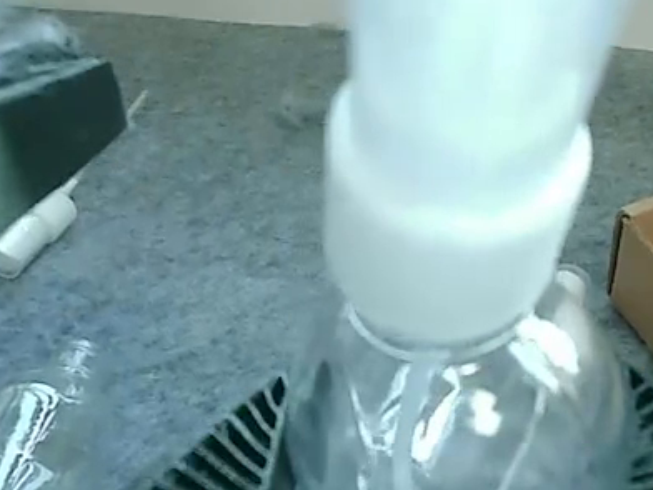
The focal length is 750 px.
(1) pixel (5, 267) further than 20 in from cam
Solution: No
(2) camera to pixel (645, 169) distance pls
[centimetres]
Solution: 33.4 cm
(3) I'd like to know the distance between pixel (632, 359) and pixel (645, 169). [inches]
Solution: 4.7 in
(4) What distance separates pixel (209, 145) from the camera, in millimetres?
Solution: 408 mm
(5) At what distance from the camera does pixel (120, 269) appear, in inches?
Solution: 13.2 in
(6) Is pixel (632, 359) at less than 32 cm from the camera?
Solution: Yes
